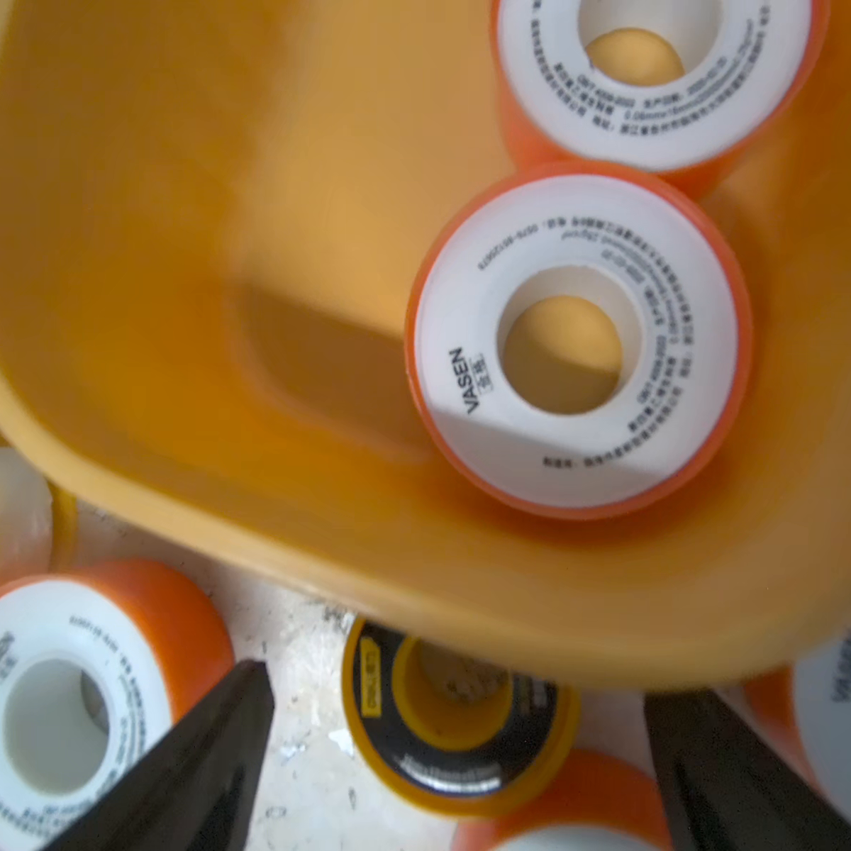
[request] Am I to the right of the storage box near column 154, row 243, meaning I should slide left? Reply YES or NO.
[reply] YES
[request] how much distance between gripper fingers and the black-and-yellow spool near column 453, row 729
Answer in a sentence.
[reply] From the end effector fingertips to the black-and-yellow spool near column 453, row 729 it is 3.0 centimeters.
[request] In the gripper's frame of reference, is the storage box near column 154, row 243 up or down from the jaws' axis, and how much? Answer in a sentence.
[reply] For the arm to point straight at the storage box near column 154, row 243, its up/down shift in the end effector's frame is 7.2 centimeters up.
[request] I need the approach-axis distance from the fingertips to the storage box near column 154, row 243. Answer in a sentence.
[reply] For the fingertips to be even with the storage box near column 154, row 243, the arm must advance 5.6 centimeters.
